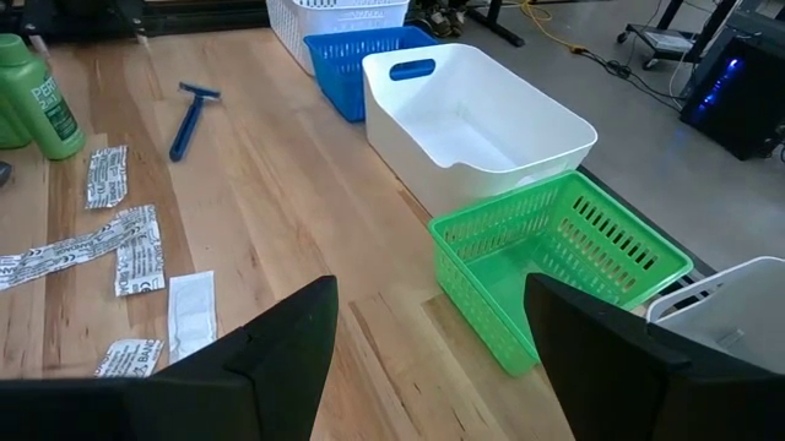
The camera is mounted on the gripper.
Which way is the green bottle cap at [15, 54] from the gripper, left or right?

left

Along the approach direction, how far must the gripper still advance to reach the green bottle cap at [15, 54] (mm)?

224 mm

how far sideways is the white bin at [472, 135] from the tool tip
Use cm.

7.0 cm right

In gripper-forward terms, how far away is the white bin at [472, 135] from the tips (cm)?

35.8 cm

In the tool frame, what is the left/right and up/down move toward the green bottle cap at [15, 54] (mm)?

300 mm left, then 68 mm up

